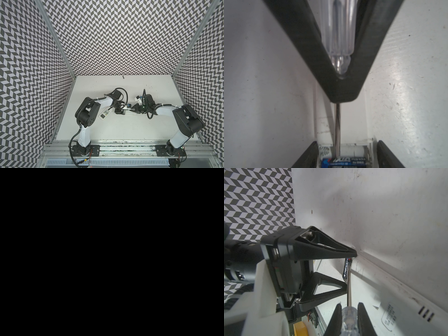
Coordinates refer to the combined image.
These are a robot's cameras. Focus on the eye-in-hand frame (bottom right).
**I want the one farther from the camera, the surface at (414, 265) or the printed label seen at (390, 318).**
The printed label seen at (390, 318).

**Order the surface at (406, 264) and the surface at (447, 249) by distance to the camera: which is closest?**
The surface at (447, 249).

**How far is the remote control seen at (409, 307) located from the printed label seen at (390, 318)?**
3.1 cm.

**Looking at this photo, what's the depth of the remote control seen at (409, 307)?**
7.8 cm.

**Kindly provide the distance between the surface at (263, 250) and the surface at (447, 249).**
16.1 cm.

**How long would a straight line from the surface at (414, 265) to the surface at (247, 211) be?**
74.3 cm.

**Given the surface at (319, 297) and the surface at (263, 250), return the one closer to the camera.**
The surface at (263, 250).

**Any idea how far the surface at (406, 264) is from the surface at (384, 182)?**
7.8 cm.

